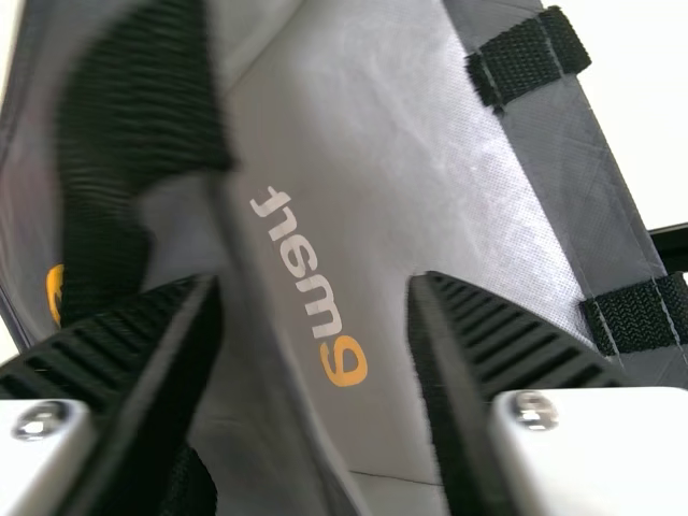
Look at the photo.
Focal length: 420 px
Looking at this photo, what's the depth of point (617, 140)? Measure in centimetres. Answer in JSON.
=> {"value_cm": 38.1}
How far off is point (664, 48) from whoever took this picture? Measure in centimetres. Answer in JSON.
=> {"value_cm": 34.3}
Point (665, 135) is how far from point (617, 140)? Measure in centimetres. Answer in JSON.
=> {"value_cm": 3.6}
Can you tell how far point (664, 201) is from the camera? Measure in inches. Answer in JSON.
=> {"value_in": 14.4}
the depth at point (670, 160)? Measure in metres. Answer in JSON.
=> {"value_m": 0.356}
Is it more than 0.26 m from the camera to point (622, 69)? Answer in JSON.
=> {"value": true}
